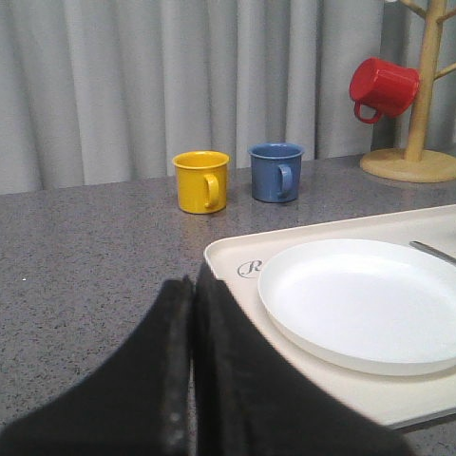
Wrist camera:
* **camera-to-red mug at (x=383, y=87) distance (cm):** 68.1
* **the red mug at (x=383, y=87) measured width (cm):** 9.8
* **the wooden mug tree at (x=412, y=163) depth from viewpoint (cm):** 75.8
